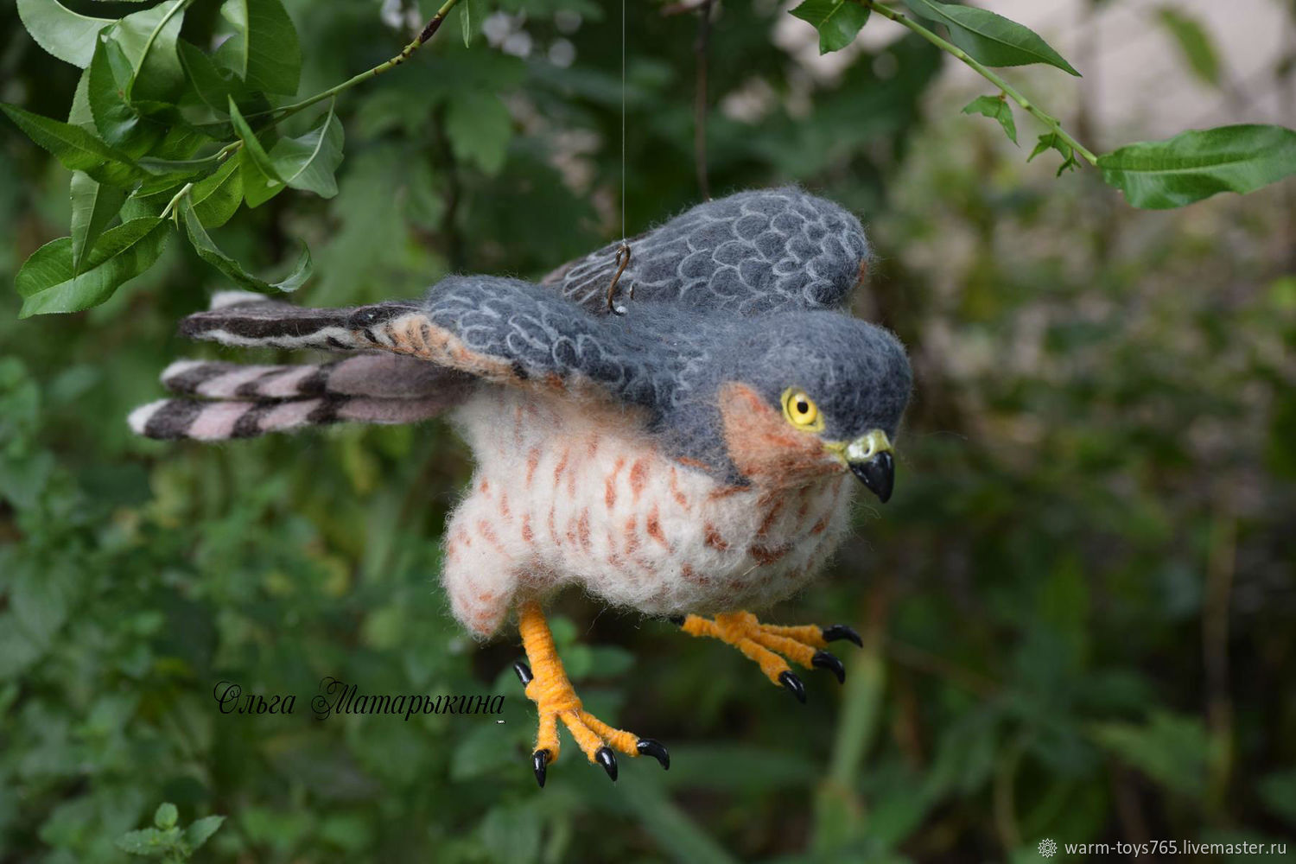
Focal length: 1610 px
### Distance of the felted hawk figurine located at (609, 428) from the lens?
Estimated at 49.4 centimetres.

